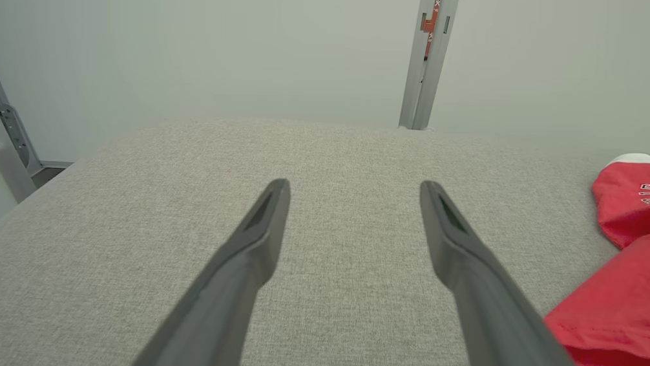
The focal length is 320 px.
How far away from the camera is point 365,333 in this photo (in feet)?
0.653

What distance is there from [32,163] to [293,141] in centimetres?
88.5

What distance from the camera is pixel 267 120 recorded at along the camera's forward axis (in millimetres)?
473

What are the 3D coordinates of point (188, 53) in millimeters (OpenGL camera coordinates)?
(-305, 292, -712)

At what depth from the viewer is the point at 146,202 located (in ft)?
0.977

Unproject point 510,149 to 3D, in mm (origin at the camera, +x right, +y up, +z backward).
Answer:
(257, 47, -419)

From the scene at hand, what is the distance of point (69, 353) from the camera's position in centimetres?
18.6

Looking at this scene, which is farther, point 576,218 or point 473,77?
point 473,77

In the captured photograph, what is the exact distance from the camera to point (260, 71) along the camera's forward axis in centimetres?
72.8

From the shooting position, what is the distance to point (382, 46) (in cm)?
68.6

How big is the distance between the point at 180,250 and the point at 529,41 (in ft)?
2.607

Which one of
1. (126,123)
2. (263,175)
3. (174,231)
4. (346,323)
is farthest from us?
(126,123)

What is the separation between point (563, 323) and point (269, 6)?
70.6cm

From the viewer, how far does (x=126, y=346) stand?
191 mm

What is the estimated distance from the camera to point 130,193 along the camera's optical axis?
311 millimetres

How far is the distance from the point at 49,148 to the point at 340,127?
86.4 centimetres

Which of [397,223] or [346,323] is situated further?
[397,223]

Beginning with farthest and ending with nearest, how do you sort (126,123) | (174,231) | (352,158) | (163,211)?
(126,123)
(352,158)
(163,211)
(174,231)

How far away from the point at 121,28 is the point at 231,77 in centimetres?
25.0

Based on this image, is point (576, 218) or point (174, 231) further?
point (576, 218)

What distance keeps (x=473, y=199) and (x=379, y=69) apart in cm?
49.4

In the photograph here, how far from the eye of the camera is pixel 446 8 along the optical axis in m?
0.636

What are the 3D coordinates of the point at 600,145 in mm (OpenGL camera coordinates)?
(754, 103, -795)
